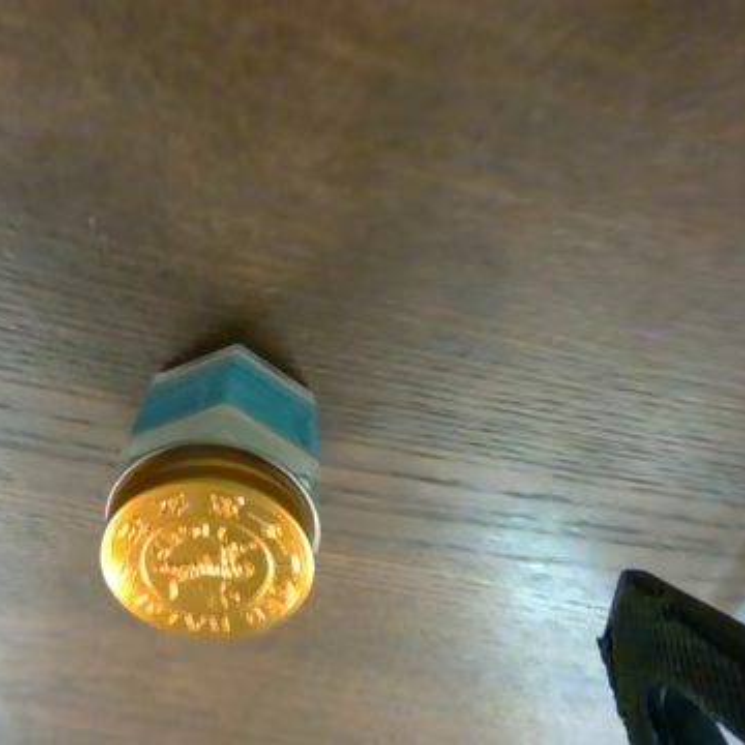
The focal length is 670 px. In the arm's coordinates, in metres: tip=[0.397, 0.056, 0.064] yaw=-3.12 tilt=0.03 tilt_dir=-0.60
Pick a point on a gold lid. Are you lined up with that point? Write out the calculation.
Gold lid: at (207, 559)
Going straight down, the gripper lands at: (291, 503)
Gap right in the image ≈ -0.014 m
Gap up in the image ≈ -0.009 m
Image right, in the arm's axes = (cos(yaw), sin(yaw)) = (cos(-3.12), sin(-3.12)) = (-1.000, -0.022)
Image up, in the arm's axes = (-sin(yaw), cos(yaw)) = (0.022, -1.000)
Move = gap right × image right + gap up × image up = -0.014 × (-1.000, -0.022) + (-0.009) × (0.022, -1.000) = (0.014, 0.009) m
Goal = tip + move = (0.397, 0.056) + (0.014, 0.009) = (0.411, 0.065) m
Distance to move = √(0.014² + 0.009²) = 0.017 m
Lined up (within 0.02 m)? 0.017 < 0.02, so yes
